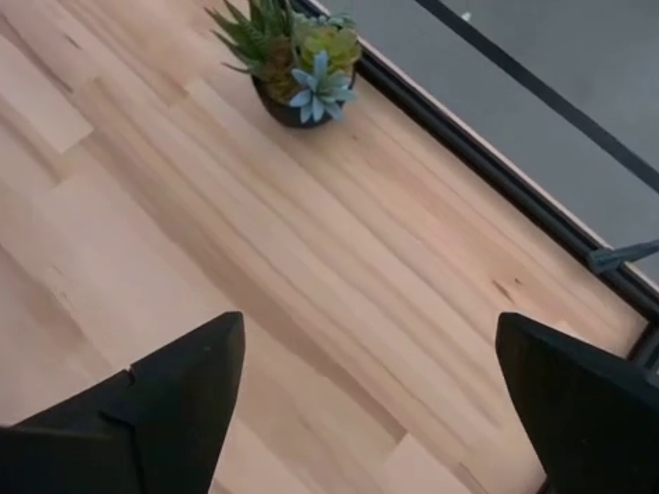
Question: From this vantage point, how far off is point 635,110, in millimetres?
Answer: 1618 mm.

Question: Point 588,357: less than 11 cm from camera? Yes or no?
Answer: Yes.

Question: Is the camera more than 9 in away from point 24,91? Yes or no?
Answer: Yes.

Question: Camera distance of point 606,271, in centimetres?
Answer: 45.3 cm.

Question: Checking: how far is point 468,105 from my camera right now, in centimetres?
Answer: 156.8 cm.

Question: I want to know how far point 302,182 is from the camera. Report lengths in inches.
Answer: 18.4 in.

